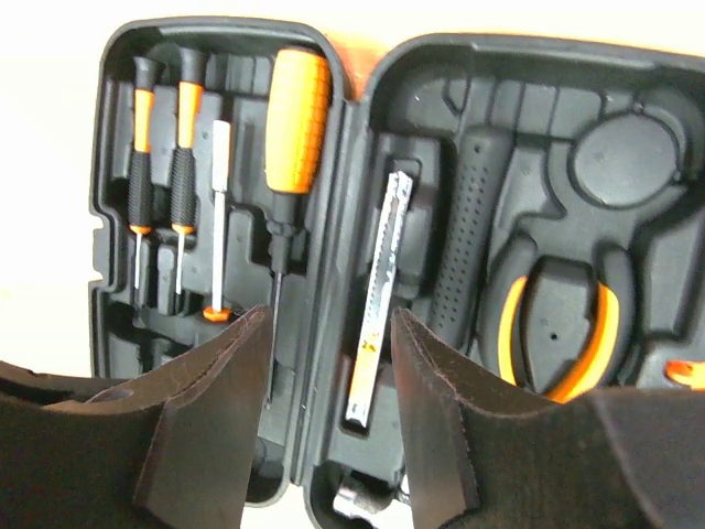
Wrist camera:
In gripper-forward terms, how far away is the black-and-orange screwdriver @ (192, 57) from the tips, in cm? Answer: Looks like 13.4 cm.
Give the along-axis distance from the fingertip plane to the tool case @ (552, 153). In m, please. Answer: Approx. 0.071 m.
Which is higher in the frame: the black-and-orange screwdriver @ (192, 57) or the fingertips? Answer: The black-and-orange screwdriver @ (192, 57) is higher in the frame.
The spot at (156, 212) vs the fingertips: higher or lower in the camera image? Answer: In the camera image, the spot at (156, 212) appears higher than the fingertips.
